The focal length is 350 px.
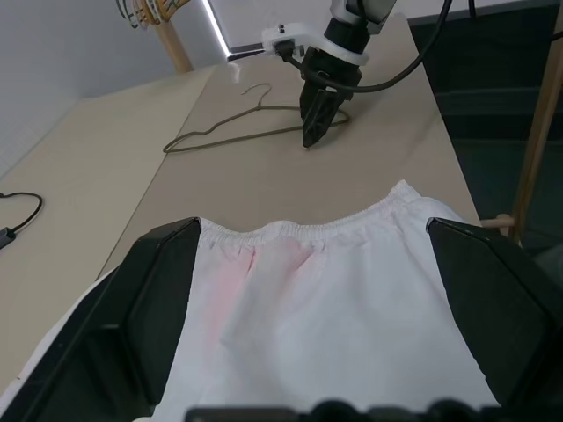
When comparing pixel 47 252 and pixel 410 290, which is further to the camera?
pixel 47 252

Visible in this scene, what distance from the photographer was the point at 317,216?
1.119 feet

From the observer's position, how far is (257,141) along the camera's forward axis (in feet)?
1.546

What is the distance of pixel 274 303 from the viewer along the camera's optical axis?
26.5 centimetres

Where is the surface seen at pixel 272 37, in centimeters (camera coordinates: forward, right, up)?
(35.6, -0.9, 18.1)

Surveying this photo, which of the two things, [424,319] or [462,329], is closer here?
[462,329]

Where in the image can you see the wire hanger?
(230, 134)

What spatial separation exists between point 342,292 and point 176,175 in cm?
31.3

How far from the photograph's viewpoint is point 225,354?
0.794 feet

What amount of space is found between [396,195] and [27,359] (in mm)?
380

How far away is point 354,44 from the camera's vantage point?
0.367 meters

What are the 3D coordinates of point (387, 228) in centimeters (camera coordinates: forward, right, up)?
(28.6, 8.8, -1.4)

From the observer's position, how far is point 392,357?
0.218 meters

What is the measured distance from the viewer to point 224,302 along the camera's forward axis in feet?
0.922

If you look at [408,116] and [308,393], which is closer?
[308,393]

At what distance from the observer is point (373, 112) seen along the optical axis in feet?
1.427

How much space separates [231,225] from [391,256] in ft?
0.567

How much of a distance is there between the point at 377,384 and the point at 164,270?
0.184 metres
